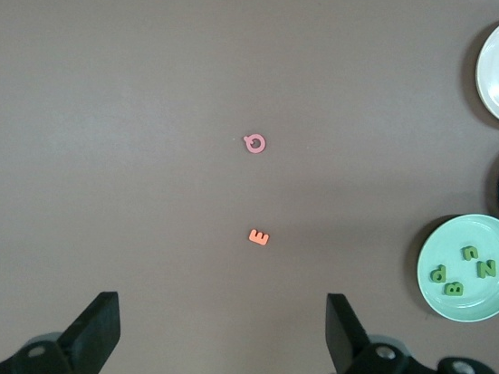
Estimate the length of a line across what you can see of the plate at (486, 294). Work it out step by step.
True size: about 19.9 cm
Edges: (471, 215), (471, 321)
Size in the image = 321 - 215 = 106 px
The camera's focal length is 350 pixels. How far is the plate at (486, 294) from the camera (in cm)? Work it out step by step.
Depth = focal length * true size / size in the image = 350 * 19.9 / 106 = 65.7 cm
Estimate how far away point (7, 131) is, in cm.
60.4
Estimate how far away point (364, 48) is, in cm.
61.4
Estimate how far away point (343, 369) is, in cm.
11.8
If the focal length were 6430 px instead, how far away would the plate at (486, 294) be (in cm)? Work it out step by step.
Depth = focal length * true size / size in the image = 6430 * 19.9 / 106 = 1207.1 cm
